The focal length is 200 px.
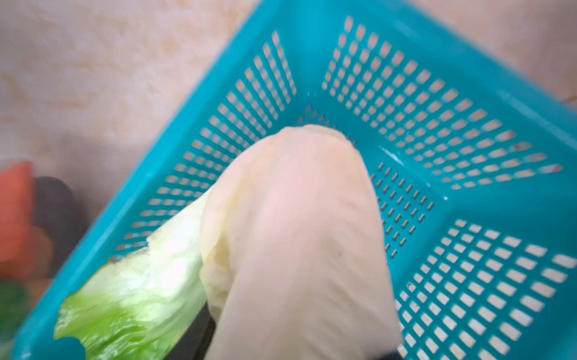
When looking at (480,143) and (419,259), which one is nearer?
(480,143)

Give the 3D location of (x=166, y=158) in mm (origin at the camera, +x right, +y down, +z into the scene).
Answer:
(-78, -8, 140)

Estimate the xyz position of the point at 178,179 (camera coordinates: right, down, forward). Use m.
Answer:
(-0.081, 0.006, 0.160)

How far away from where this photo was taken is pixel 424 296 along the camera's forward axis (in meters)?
0.179

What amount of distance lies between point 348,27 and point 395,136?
0.103m

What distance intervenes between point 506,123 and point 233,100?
18.0 cm

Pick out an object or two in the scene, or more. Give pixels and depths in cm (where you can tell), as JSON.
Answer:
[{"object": "basket", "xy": [468, 109], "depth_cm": 13.4}, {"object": "cabbage", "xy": [297, 233]}]

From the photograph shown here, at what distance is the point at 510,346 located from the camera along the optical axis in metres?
0.123

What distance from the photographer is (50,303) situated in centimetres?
13.9

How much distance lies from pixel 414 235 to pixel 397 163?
0.235 feet

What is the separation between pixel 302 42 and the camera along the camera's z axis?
16.8cm

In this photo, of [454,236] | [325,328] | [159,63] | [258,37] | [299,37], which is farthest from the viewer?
[159,63]

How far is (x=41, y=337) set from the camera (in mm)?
144

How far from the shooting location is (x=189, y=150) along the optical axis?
15.1 centimetres

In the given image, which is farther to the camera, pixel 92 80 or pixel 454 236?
pixel 92 80

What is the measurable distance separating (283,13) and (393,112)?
0.117 meters

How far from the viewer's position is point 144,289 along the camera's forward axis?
0.104 meters

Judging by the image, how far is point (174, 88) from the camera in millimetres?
250
